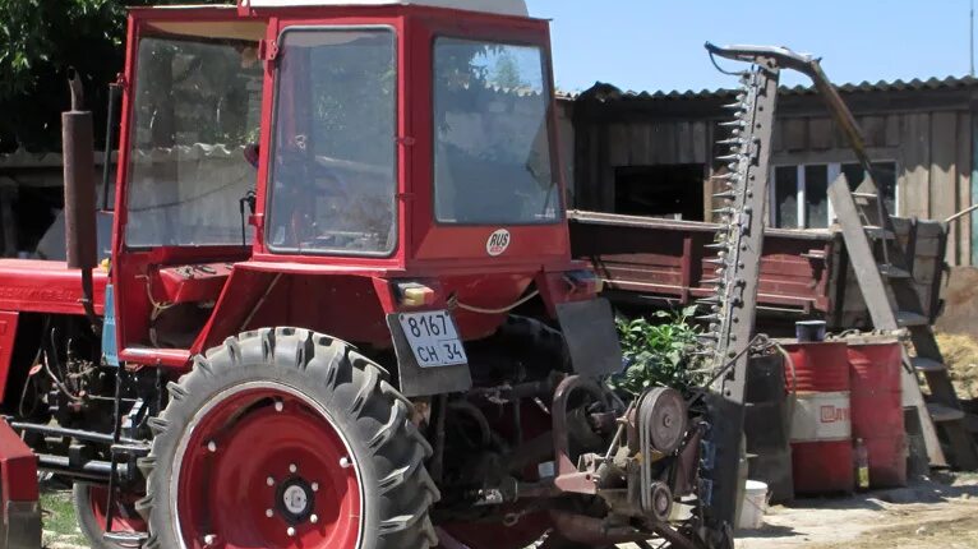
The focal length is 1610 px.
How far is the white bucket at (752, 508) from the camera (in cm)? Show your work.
Edge pixels: (759, 480), (749, 530)
Real span ≈ 30.6 cm
Span in the image = √((759 - 749)² + (530 - 480)²) = 51 px
Depth = focal length × real span / span in the image = 1610 × 30.6 / 51 = 966.0 cm
